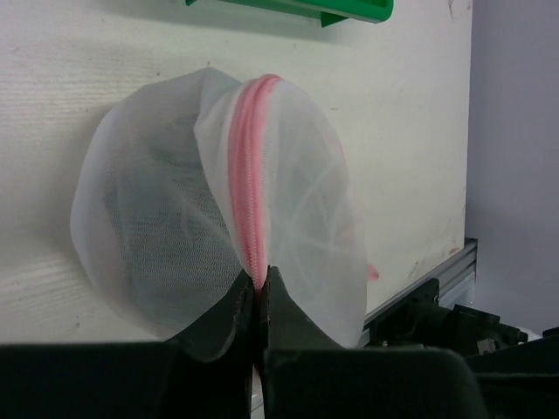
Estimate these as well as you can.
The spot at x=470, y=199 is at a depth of 72 cm.
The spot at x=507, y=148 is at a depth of 65 cm.
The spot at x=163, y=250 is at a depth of 20 cm.
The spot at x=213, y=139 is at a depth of 14 cm.
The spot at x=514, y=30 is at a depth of 60 cm.
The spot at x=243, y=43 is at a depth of 29 cm.
